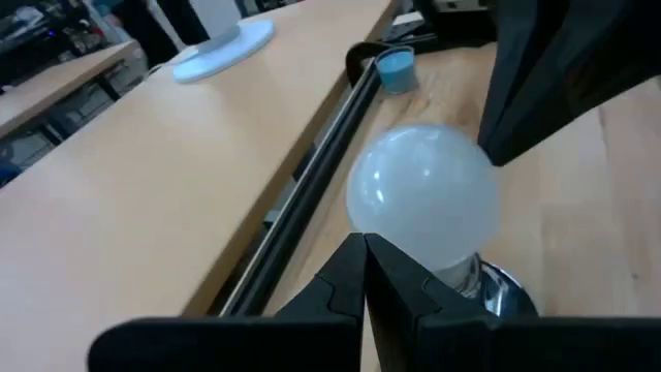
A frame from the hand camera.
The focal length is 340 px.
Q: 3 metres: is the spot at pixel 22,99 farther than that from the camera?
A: no
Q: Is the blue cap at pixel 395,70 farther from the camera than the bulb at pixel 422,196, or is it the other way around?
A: the blue cap
